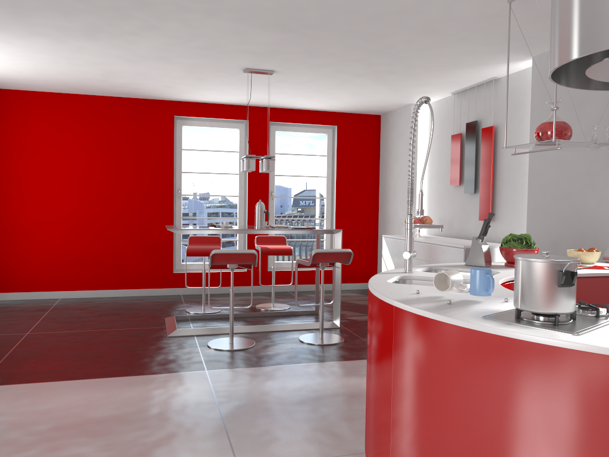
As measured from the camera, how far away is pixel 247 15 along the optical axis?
12.5ft

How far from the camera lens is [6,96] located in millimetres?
6465

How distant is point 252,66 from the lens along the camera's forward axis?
522cm

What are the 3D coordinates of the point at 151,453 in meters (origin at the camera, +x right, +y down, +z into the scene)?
(-0.75, 1.11, 2.60)

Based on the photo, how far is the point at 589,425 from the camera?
54.7 inches

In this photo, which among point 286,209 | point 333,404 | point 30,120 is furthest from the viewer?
point 286,209

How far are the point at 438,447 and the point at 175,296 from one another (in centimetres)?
568

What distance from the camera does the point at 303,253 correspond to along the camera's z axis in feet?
25.4

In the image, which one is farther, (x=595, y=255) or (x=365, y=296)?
(x=365, y=296)

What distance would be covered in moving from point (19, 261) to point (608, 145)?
6441 mm

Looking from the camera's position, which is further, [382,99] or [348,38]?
[382,99]

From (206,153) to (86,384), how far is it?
4.27 metres

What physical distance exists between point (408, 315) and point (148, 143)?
580 cm

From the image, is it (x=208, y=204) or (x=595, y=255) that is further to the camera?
(x=208, y=204)

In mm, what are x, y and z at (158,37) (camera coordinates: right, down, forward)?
(-1209, -1578, 4366)

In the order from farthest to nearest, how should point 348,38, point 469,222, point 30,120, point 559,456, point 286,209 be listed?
point 286,209 > point 30,120 > point 469,222 > point 348,38 > point 559,456

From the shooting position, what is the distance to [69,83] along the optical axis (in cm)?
611

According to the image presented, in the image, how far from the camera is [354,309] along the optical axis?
6347mm

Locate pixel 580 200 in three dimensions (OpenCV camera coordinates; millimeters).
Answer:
(2198, -225, 4205)

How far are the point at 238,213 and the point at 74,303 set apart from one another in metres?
2.41

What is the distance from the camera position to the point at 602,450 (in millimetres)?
1374

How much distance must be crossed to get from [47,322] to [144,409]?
2.77 metres

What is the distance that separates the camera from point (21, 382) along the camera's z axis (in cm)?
359
